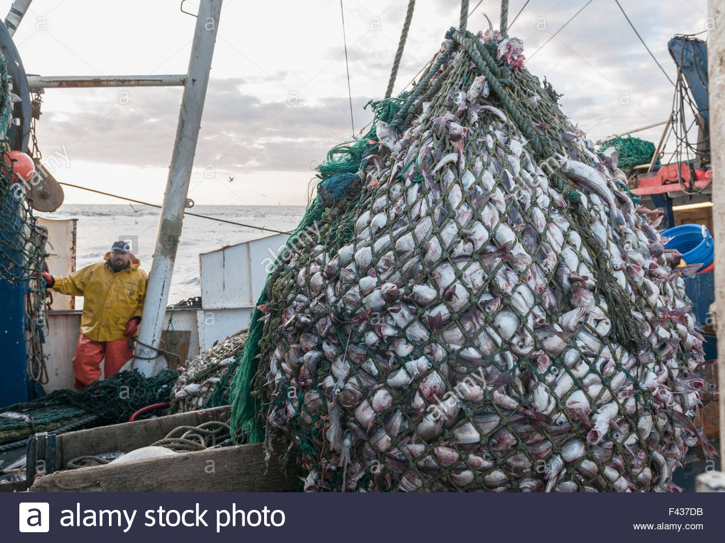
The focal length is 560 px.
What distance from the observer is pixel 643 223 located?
2.26 metres

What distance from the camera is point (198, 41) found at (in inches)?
268

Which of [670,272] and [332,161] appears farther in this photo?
[332,161]

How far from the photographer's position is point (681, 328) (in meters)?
2.04

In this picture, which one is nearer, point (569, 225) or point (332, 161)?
point (569, 225)

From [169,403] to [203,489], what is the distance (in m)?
2.81

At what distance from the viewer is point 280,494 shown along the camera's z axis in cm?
182

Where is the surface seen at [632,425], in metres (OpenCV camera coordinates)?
(0.88, 0.50, 1.80)

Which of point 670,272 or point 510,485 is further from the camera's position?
point 670,272

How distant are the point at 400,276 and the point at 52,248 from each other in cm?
853

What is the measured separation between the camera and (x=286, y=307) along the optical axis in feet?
7.21

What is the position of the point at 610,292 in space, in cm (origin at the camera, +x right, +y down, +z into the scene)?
(82, 7, 183)

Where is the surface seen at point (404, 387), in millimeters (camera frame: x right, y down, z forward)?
(135, 372, 1778)

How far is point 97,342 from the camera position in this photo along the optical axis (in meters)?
7.38

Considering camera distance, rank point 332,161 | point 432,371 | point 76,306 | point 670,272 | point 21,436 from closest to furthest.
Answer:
point 432,371, point 670,272, point 332,161, point 21,436, point 76,306

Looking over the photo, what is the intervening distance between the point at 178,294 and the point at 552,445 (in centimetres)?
2018

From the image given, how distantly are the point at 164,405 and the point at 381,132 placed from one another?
3.66m

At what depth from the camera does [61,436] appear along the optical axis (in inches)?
106

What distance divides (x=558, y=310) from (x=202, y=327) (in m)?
7.18

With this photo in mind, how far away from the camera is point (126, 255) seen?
7.67 meters

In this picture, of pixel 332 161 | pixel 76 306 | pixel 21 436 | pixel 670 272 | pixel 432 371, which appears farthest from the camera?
pixel 76 306

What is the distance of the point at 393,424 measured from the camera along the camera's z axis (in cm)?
179

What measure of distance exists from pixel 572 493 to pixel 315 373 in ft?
3.01
